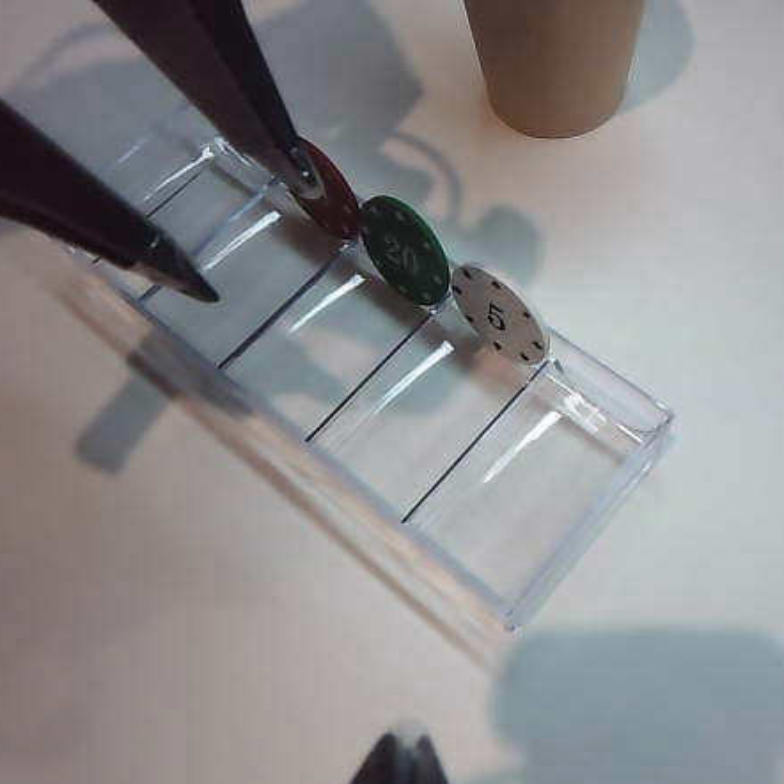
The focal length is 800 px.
**In 3D, how far are the fingertips from the green chip at (405, 249)?**
about 18.6cm

